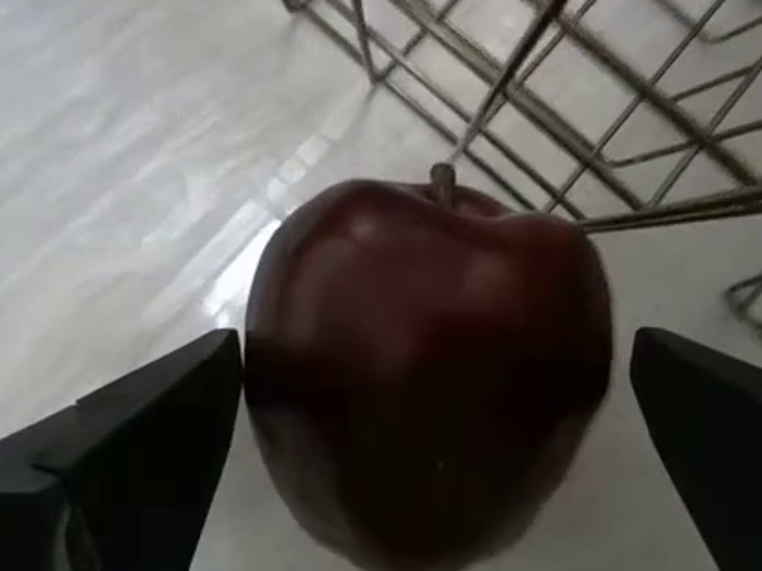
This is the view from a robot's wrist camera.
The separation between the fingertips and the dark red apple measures 1.9 centimetres.
